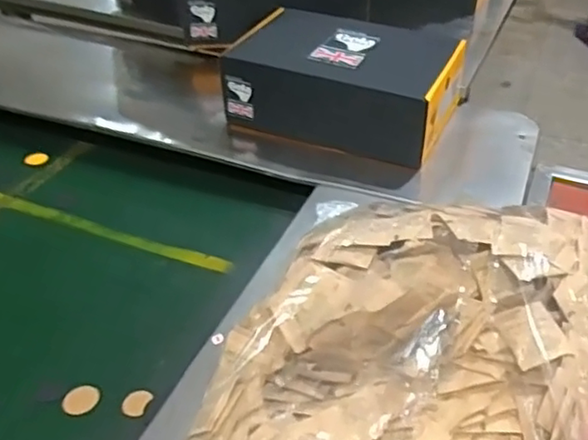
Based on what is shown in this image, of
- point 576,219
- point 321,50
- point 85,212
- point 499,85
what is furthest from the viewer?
point 499,85

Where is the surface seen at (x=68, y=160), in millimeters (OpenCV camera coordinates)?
(-336, -92, 1001)

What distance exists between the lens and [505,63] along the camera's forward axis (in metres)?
2.541

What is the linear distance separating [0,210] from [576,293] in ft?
2.428

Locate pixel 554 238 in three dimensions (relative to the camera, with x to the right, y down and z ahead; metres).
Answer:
(0.257, 0.019, 0.590)

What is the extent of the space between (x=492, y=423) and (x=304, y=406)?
0.523ft

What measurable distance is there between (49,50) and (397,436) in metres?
1.224

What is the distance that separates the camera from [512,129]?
0.911m

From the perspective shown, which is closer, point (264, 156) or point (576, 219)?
point (576, 219)

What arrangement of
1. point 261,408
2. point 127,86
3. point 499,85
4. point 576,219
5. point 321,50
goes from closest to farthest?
point 261,408
point 576,219
point 321,50
point 127,86
point 499,85

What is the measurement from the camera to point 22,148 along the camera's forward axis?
3.379 feet

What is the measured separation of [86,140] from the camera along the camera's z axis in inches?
39.75

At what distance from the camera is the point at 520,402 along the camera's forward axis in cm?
50.9

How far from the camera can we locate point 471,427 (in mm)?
513

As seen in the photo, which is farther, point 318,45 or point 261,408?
point 318,45

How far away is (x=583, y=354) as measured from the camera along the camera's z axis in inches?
20.57

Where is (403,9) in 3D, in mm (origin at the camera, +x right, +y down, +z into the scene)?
(237, -454, 1309)

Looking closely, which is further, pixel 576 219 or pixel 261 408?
pixel 576 219

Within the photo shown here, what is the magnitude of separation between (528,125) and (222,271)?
1.702 ft

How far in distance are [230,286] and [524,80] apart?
2129mm

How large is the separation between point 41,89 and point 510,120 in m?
1.014

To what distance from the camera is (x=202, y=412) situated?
0.566m

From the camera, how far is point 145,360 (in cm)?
67.8
